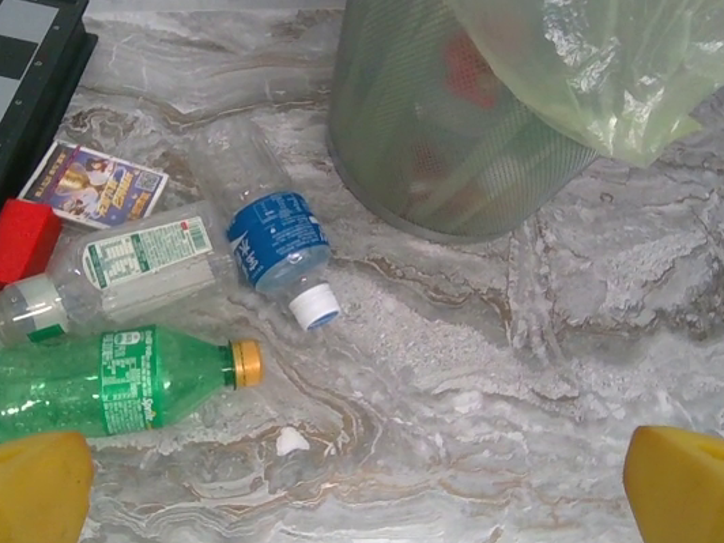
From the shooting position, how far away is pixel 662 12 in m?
0.208

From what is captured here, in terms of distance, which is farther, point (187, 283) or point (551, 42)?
point (187, 283)

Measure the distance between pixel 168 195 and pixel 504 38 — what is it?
0.282m

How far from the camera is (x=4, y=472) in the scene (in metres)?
0.073

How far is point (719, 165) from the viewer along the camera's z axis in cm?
58.0

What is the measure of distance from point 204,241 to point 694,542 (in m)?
0.304

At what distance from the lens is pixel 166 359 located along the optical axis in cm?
30.5

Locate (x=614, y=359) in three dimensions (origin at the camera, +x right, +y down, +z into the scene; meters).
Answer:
(0.207, 0.073, 0.443)

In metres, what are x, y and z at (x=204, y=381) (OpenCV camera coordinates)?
(-0.094, 0.066, 0.319)

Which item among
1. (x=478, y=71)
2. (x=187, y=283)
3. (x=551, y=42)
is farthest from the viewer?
(x=187, y=283)

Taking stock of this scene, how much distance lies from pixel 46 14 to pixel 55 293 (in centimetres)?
24.6

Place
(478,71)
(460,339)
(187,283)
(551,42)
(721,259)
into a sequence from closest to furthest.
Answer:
(551,42)
(478,71)
(187,283)
(460,339)
(721,259)

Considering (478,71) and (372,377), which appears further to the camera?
(372,377)

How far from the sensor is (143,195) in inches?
15.32

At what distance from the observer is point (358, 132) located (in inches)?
15.58

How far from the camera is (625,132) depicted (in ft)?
0.804

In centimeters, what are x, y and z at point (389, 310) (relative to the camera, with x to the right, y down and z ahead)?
(2.1, 3.0, 41.6)

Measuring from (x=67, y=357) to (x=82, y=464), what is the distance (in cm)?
23.4

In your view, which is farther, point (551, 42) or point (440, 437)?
point (440, 437)

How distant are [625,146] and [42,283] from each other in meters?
0.332

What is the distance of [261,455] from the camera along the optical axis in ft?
1.148

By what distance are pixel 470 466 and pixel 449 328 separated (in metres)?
0.102

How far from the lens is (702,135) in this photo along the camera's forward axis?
1.954ft
